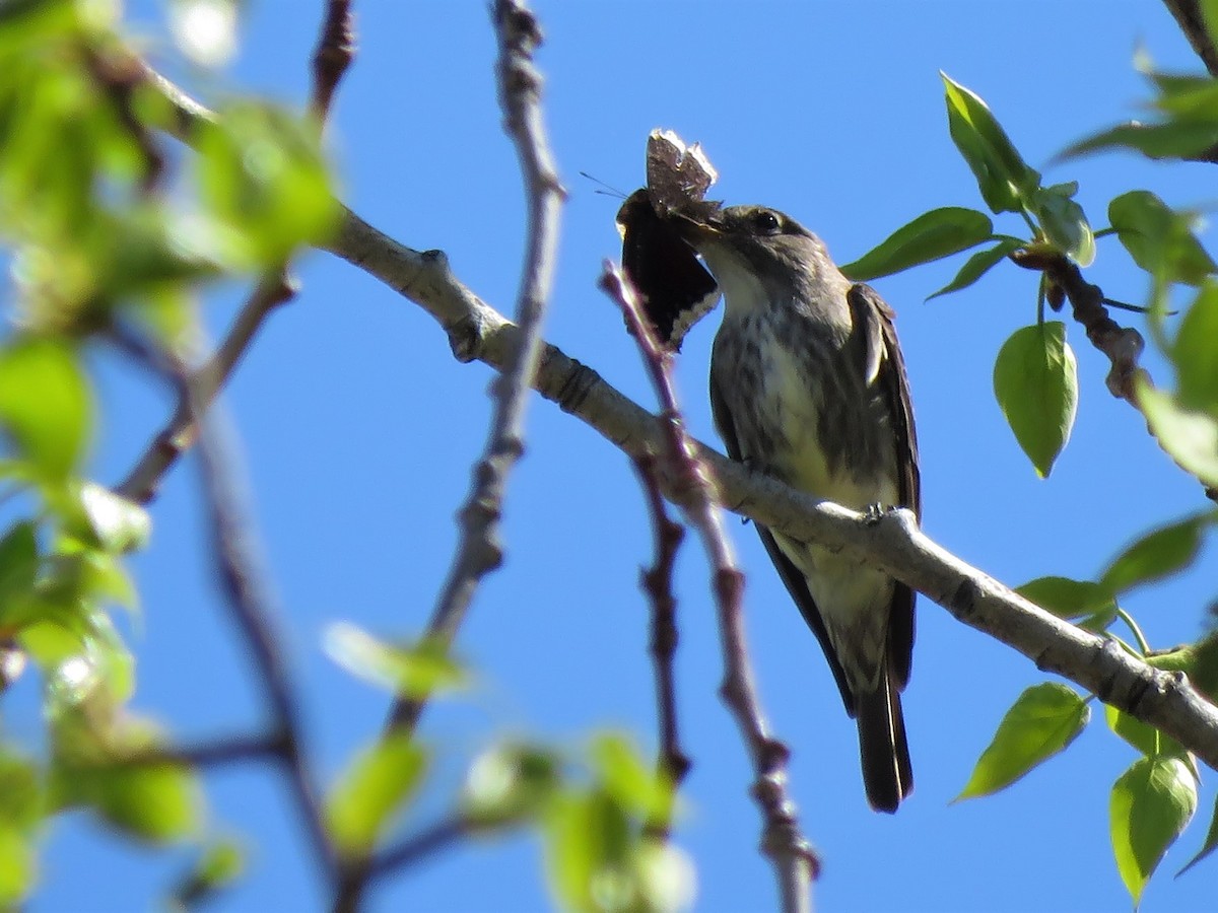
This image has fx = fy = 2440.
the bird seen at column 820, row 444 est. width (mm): 49
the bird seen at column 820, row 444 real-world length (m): 0.170
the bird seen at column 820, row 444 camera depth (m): 0.660
